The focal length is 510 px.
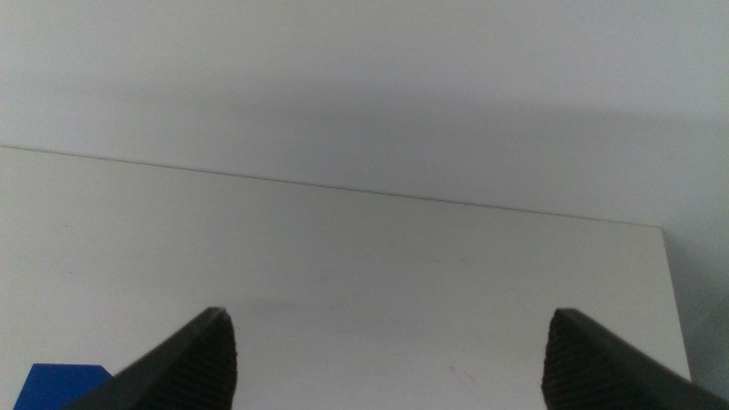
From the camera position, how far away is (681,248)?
64.0 cm

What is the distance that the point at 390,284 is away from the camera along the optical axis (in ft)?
1.902

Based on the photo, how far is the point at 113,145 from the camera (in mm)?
707

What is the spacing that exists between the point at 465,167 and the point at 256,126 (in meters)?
0.257

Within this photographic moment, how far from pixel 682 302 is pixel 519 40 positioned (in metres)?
0.477

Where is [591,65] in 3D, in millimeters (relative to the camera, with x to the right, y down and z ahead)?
(221, -133, 486)

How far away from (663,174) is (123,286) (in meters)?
0.619

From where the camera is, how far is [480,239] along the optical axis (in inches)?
24.14

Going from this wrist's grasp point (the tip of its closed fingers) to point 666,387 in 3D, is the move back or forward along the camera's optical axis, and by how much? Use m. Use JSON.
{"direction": "back", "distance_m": 0.037}

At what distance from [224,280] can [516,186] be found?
1.185 ft

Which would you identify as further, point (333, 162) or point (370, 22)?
point (333, 162)

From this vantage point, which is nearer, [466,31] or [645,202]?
[466,31]

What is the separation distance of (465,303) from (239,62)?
0.360m

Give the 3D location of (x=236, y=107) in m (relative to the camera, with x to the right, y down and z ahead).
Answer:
(-0.143, -0.119, 0.612)

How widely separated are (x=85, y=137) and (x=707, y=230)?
2.625 feet

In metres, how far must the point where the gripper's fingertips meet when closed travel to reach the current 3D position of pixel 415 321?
0.440

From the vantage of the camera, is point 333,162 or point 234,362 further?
point 333,162

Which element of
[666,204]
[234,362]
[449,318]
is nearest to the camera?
[234,362]

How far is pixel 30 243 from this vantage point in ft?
2.145

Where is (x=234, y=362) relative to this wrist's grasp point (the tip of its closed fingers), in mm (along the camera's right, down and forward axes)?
(-36, 4, 0)

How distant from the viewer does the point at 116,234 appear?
2.150 ft

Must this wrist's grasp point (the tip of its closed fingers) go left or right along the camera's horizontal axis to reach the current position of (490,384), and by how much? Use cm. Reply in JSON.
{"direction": "right", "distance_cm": 12.1}

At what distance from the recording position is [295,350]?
53.3cm

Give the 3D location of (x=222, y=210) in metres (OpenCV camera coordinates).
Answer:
(-0.175, 0.003, 0.672)

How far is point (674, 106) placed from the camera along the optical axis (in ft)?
1.635

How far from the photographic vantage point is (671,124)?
1.687 ft

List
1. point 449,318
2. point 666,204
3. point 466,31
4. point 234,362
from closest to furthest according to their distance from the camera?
1. point 234,362
2. point 466,31
3. point 449,318
4. point 666,204
